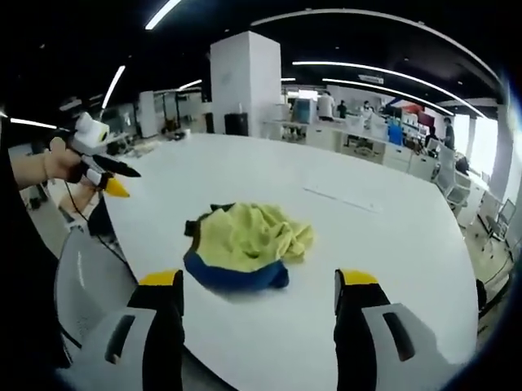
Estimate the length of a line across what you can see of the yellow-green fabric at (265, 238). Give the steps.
Real span: about 25.7 cm
Edges: (200, 234), (312, 242)
Span in the image = sqrt((312 - 200)^2 + (242 - 234)^2) = 112 px
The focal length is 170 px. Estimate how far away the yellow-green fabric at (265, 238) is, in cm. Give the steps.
Distance from the camera = focal length * real span / span in the image = 170 * 25.7 / 112 = 39.0 cm
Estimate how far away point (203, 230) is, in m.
0.387
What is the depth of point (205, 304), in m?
0.251
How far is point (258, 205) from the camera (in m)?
0.475
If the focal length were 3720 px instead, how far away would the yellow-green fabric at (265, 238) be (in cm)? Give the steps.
Distance from the camera = focal length * real span / span in the image = 3720 * 25.7 / 112 = 853.6 cm
